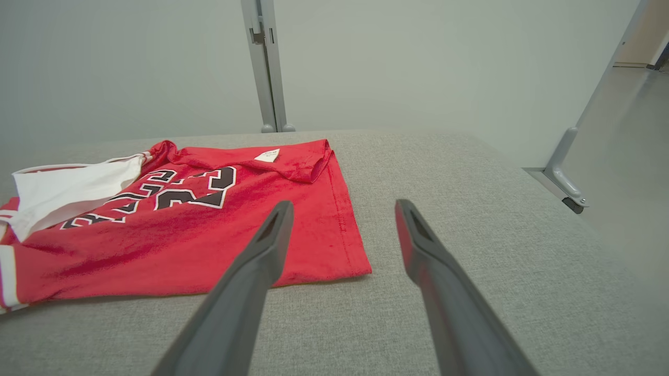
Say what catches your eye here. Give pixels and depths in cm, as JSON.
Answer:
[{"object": "metal post", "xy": [262, 69], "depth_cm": 71.1}]

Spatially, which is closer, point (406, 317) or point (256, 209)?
point (406, 317)

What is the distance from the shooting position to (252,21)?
64.4 centimetres

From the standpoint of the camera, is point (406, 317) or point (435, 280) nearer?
point (435, 280)

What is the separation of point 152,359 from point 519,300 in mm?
294

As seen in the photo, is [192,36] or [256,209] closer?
[256,209]

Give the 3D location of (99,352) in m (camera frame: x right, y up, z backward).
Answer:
(-0.174, -0.122, -0.180)

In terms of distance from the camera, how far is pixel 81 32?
625 millimetres

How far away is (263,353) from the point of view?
185mm

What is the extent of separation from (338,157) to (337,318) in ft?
0.776

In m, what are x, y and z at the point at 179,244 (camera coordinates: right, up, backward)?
(-0.148, -0.055, -0.246)

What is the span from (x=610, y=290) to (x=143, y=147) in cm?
62.9

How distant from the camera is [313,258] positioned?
23.9 cm

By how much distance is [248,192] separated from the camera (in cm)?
30.0

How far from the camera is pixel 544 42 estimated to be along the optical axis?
0.681 m

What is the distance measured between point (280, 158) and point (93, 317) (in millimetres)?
237

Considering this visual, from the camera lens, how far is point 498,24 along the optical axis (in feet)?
2.160

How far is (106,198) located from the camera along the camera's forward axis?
0.907ft
